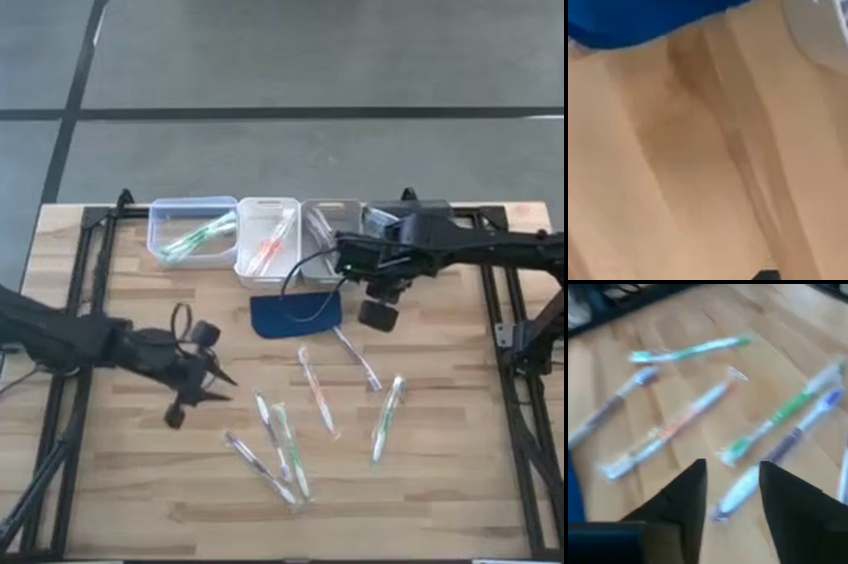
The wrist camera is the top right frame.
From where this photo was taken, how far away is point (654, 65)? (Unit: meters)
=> 0.255 m.
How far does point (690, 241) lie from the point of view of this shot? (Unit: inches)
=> 10.4 in.
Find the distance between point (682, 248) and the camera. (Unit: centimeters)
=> 26.5 cm.
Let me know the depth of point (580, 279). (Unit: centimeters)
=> 26.0 cm.
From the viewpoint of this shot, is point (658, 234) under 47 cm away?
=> Yes.
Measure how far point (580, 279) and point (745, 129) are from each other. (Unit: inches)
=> 4.0 in.
